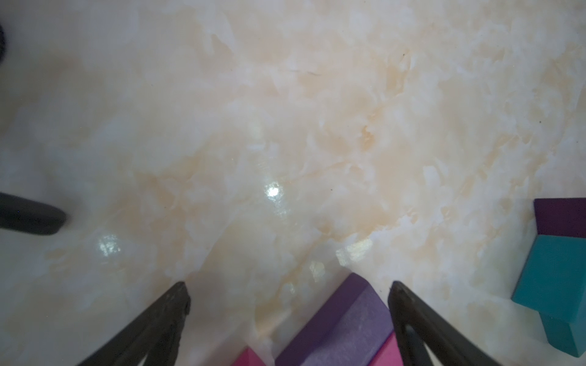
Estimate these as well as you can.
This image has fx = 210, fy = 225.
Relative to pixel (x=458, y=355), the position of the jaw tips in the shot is higher.
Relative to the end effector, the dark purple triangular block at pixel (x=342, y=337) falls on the right.
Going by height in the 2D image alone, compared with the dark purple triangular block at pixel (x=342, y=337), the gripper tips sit higher.
